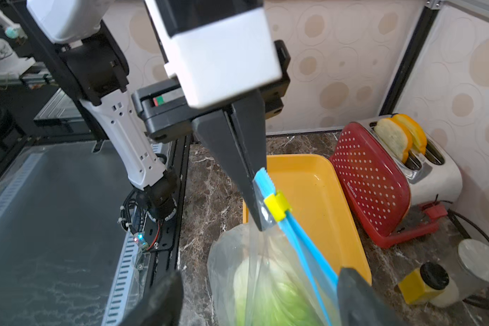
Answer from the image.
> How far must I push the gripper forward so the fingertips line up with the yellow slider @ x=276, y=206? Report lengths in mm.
43 millimetres.
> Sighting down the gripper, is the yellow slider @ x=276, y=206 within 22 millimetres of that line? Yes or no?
Yes.
